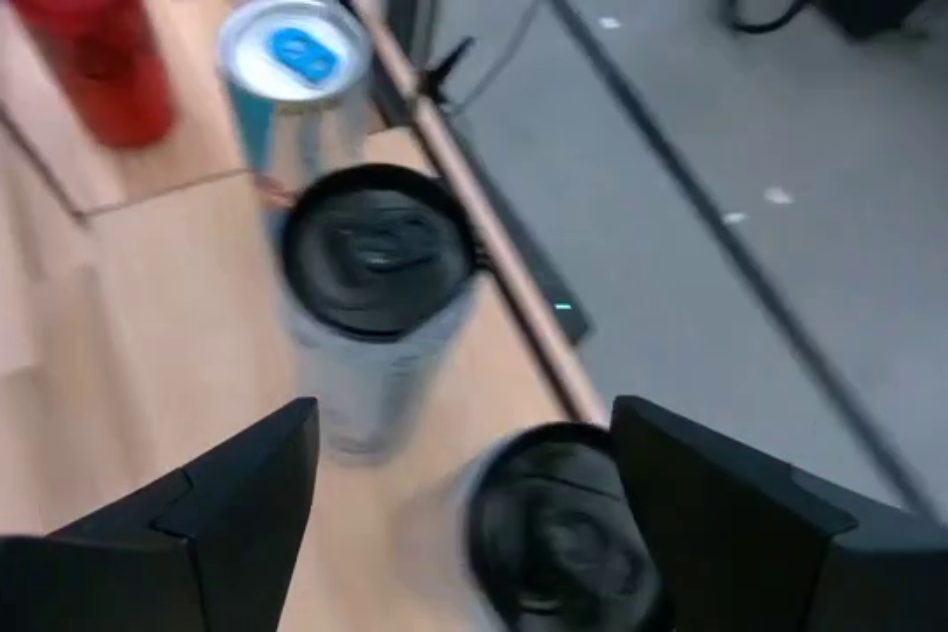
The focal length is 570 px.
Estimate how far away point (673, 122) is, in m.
1.575
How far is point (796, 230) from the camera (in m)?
1.495
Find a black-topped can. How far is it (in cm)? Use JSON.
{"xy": [378, 253], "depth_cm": 15.2}
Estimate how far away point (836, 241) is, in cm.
150.2
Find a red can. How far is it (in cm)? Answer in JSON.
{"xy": [93, 34], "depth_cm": 29.2}
